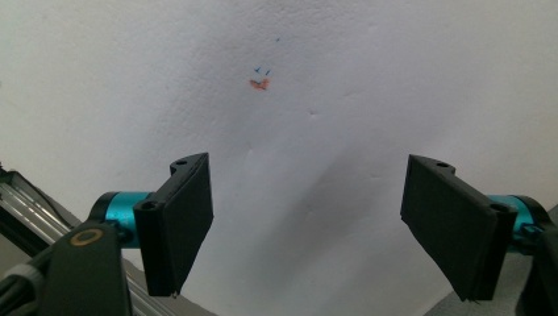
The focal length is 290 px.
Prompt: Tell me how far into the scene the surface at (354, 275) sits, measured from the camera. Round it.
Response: 15 centimeters

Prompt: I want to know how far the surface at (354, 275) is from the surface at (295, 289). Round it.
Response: 3 centimeters

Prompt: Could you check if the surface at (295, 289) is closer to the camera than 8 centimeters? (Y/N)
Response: N

